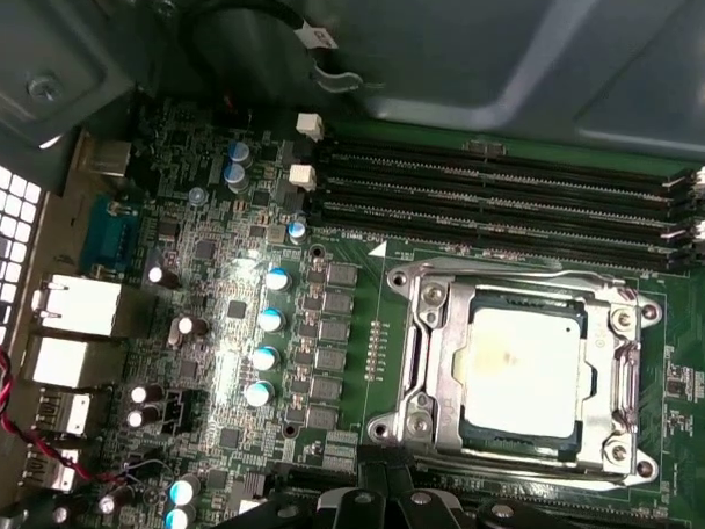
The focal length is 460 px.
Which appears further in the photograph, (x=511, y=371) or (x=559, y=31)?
(x=511, y=371)

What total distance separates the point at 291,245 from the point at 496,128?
0.307 ft

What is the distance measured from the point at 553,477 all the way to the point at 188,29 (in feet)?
0.621

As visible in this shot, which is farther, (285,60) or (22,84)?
(285,60)

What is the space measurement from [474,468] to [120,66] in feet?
0.560

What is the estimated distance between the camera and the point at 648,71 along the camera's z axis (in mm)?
139

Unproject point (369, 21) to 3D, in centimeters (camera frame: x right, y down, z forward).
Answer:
(0.5, -7.4, 13.9)

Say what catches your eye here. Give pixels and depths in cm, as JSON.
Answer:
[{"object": "cpu cover", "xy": [433, 364], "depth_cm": 16.3}]

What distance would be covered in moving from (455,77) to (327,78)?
1.77 inches

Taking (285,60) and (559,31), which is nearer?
(559,31)

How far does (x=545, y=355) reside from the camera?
0.528 feet

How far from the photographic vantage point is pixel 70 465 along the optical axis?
13.2cm

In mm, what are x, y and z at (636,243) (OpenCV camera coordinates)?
(108, -8, 174)

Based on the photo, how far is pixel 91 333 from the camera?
5.77 inches

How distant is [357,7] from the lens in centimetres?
13.5

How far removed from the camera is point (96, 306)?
0.467 ft

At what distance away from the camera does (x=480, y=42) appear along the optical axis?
142 mm

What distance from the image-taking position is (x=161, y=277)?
162 millimetres
